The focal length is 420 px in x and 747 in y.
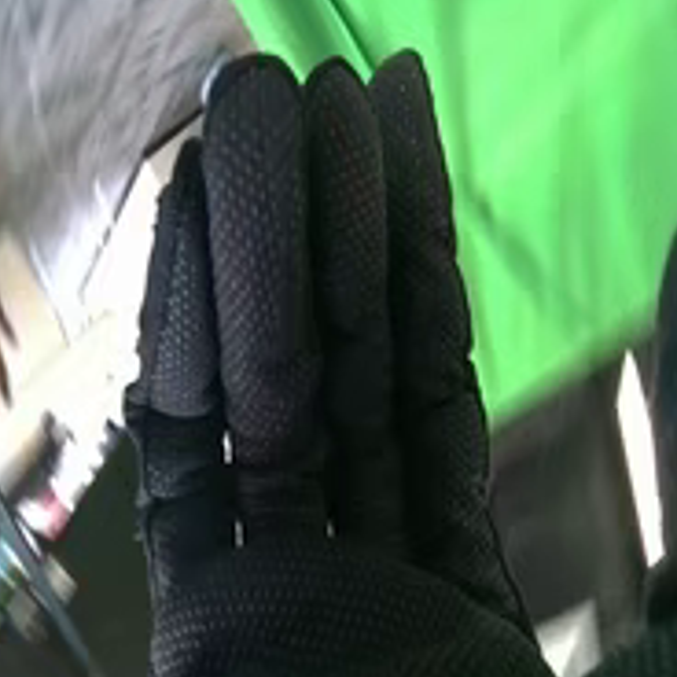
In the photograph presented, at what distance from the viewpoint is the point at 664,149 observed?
126.9 centimetres

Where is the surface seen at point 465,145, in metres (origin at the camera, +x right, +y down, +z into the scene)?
(0.413, -0.354, 1.368)

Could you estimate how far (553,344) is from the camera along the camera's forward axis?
1.505m

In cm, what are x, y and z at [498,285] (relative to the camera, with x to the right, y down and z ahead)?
(57.4, -10.8, 150.7)

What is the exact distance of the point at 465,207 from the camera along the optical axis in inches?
56.67

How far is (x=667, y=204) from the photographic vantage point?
4.275 feet

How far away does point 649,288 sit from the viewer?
1378 millimetres

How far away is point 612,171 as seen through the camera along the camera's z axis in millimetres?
1324

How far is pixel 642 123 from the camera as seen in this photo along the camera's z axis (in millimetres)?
1267

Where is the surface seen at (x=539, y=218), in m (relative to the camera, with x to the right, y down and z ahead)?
(0.671, -0.225, 1.405)

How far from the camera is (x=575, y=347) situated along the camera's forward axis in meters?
1.488

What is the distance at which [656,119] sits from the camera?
1254 mm
